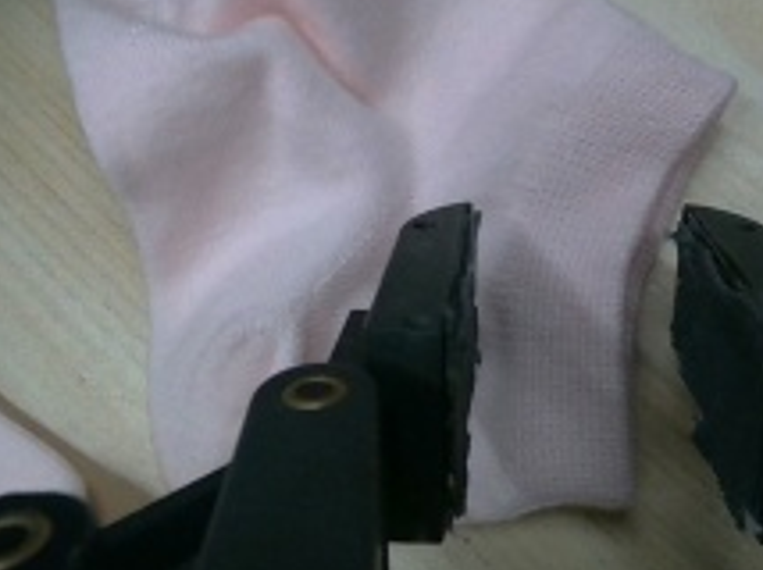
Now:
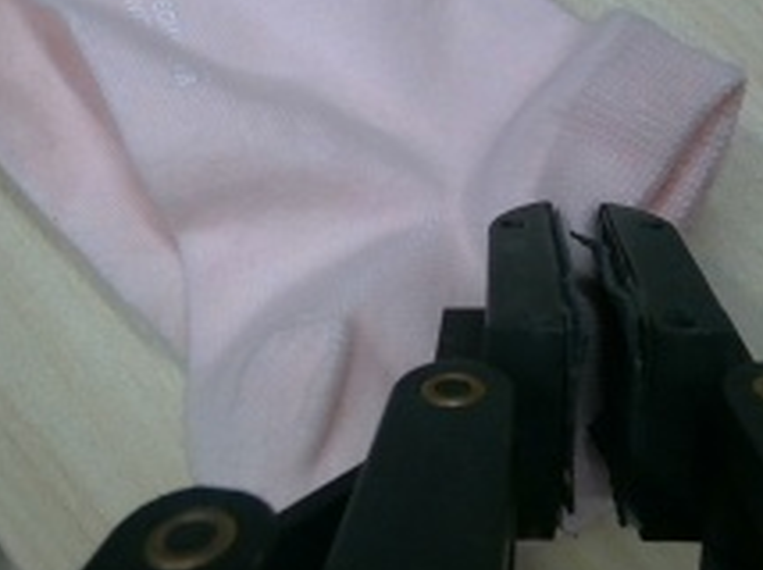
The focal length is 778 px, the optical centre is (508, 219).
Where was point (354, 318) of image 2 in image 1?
moved
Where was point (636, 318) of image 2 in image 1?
on the gripper
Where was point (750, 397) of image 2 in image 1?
on the gripper
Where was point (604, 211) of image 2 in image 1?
on the gripper
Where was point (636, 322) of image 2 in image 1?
on the gripper
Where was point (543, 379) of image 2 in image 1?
on the gripper
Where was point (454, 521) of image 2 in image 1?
on the gripper
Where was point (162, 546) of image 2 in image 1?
on the gripper
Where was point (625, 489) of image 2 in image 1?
on the gripper
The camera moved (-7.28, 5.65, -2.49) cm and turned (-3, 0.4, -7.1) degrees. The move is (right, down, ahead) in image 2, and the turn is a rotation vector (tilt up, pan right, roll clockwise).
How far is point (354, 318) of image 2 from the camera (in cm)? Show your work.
In image 1: it moved, so can't triangulate
Estimated depth ≈ 10.1 cm
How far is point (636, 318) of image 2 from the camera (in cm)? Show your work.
In image 1: it moves with the camera, so can't triangulate
Estimated depth ≈ 7.7 cm
